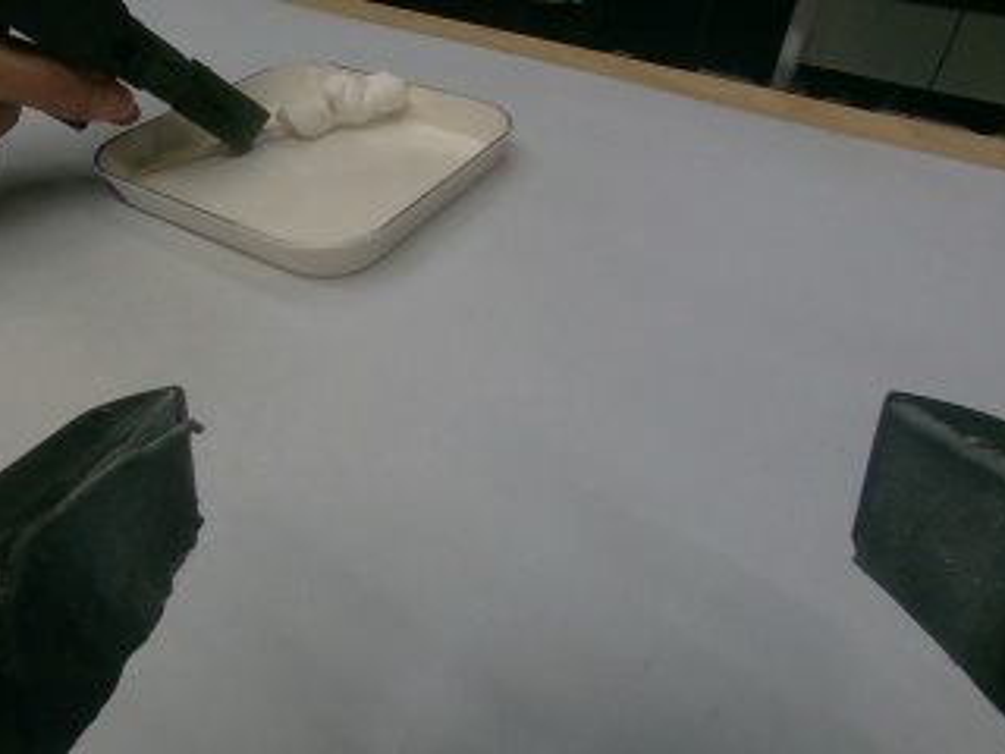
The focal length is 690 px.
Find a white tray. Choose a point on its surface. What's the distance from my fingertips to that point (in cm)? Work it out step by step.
Where the fingertips would meet: at (508, 416), depth ≈ 11.2 cm
White tray: at (315, 202), depth ≈ 30.0 cm
Forward = object depth - fingertip depth = 30.0 - 11.2 = 18.8 cm
Right of the fingertips ≈ -7.0 cm
Down from the fingertips ≈ -8.3 cm
Straight-line distance = √(forward² + right² + down²) = √(18.8² + (-7.0)² + (-8.3)²) = 21.7 cm
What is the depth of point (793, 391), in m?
0.219
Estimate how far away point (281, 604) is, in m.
0.166
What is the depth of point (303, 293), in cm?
25.5
